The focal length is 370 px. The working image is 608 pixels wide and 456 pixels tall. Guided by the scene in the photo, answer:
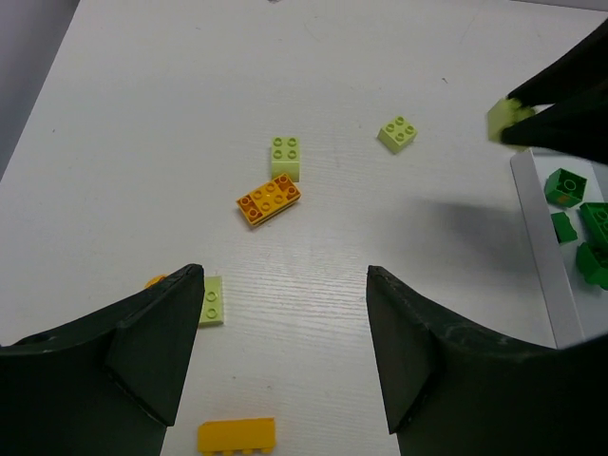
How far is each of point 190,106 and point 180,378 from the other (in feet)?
1.32

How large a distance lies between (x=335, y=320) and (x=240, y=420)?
0.414ft

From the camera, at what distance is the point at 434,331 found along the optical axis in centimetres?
8.2

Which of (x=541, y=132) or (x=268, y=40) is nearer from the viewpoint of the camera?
(x=541, y=132)

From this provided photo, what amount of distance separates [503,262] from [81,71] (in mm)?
558

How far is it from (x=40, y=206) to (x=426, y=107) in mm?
468

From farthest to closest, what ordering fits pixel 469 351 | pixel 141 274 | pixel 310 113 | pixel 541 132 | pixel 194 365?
1. pixel 310 113
2. pixel 141 274
3. pixel 194 365
4. pixel 541 132
5. pixel 469 351

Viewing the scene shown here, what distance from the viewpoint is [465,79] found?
1.615 ft

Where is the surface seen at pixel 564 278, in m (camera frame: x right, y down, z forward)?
(0.263, 0.046, 0.362)

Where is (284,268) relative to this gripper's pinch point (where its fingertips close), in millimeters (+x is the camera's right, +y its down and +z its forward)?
(-7, 21, 240)

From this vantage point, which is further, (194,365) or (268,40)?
(268,40)

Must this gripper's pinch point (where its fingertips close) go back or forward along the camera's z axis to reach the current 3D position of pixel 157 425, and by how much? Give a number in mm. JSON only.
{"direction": "back", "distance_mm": 47}

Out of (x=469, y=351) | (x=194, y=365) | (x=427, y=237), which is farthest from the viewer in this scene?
(x=427, y=237)

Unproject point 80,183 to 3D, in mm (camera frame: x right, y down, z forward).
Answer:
(-243, -54, 415)

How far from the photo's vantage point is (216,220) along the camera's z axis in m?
0.41

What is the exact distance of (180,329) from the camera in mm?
121

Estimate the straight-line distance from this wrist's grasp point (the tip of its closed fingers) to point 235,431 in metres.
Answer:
0.22

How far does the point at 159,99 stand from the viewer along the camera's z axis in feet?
1.51

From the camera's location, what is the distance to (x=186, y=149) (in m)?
0.44

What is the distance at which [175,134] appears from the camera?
1.451 ft

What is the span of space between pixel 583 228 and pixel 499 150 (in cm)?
12.8

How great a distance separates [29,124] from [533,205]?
0.59 m

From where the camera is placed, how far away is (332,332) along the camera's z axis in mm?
369

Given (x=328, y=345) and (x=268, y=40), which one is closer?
(x=328, y=345)

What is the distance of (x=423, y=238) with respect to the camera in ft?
1.34

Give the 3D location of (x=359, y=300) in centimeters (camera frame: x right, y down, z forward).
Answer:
(6.4, 7.0, 38.1)

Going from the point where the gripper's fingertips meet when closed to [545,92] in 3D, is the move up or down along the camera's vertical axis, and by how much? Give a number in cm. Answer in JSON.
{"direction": "up", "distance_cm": 12.3}
